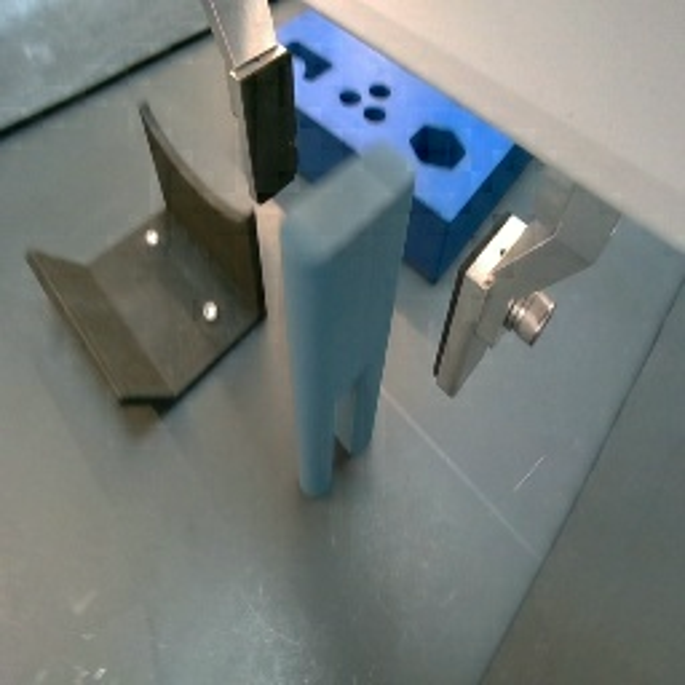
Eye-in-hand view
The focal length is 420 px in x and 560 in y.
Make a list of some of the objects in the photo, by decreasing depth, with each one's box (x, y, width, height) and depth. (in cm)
blue block with holes: [278, 11, 252, 270], 35.0 cm
black curved bracket: [27, 104, 238, 300], 30.1 cm
blue-gray plastic block: [281, 144, 134, 351], 12.8 cm

